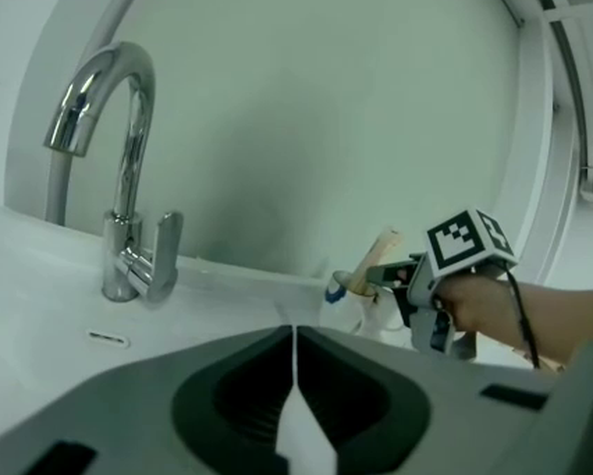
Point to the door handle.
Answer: not in frame
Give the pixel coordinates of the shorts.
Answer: not visible
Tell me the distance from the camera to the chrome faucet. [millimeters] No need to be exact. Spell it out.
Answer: one hundred seventy-three millimetres
